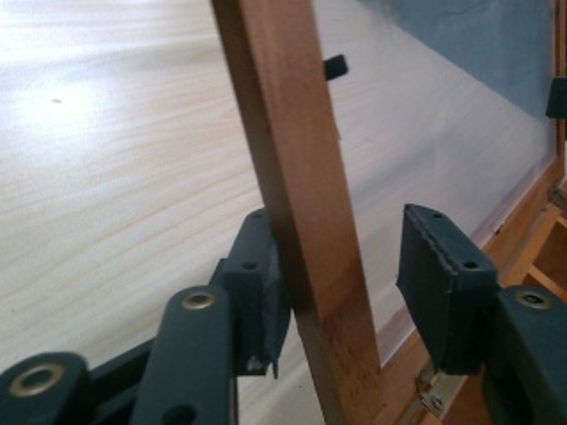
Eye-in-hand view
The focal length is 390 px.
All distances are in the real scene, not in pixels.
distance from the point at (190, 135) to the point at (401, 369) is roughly 8 inches
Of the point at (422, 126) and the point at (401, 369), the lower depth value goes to the point at (401, 369).
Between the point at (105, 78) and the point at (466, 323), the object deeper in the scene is the point at (105, 78).
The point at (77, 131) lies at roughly 9 inches from the camera.
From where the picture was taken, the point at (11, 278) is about 6 inches away.
